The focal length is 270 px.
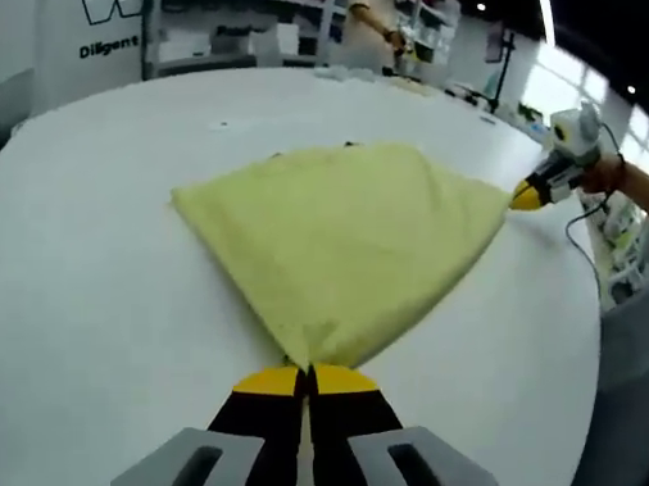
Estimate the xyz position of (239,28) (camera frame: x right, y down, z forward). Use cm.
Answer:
(-77.7, -210.0, 195.7)

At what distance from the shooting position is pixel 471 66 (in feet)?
12.892

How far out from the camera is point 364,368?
0.459 ft

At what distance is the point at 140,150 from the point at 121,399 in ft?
0.989

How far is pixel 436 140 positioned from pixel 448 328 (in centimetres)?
46.0

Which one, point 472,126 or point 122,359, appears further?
point 472,126

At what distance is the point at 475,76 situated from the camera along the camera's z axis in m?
3.954

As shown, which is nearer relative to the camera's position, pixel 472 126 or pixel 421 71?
pixel 472 126

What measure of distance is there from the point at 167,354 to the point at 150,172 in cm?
21.1

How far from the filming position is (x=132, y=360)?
11.3cm

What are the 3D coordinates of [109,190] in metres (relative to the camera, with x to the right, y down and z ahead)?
(-0.218, -0.054, 0.211)

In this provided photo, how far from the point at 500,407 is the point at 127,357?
23.6cm

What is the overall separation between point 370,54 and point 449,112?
0.711 meters

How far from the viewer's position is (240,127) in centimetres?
36.4

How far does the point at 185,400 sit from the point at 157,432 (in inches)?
0.98

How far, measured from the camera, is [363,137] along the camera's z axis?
411mm

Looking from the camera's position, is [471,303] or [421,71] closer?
[471,303]

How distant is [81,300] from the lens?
126 millimetres

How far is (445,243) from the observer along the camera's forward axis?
230 millimetres

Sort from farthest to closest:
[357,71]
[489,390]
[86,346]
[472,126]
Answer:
[357,71] > [472,126] > [489,390] > [86,346]

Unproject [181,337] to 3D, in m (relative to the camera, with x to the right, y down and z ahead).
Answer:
(-0.080, 0.055, 0.133)

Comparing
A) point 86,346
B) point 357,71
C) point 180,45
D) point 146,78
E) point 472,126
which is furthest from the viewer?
point 146,78

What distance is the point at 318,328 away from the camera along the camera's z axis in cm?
14.3
